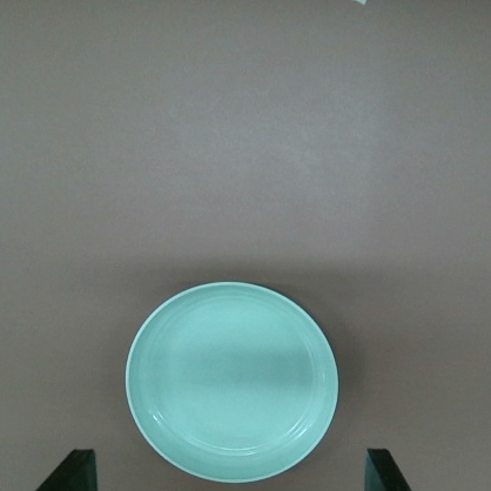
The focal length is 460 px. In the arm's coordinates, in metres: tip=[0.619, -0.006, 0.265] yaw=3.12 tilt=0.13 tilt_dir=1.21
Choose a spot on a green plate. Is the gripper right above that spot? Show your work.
Green plate: at (231, 375)
Spot straight below the gripper: (261, 297)
Gap right in the picture ~ -0.030 m
Gap up in the picture ~ -0.081 m
Picture right, in the arm's axes = (cos(yaw), sin(yaw)) = (cos(3.12), sin(3.12)) = (-1.000, 0.022)
Picture up, in the arm's axes = (-sin(yaw), cos(yaw)) = (-0.022, -1.000)
Move = gap right * picture right + gap up * picture up = -0.030 * (-1.000, 0.022) + (-0.081) * (-0.022, -1.000) = (0.032, 0.080) m
Goal = tip + move = (0.619, -0.006) + (0.032, 0.080) = (0.651, 0.074) m
Length of the move = sqrt(0.032**2 + 0.080**2) = 0.086 m
Lined up (within 0.02 m)? 0.086 >= 0.02, so no
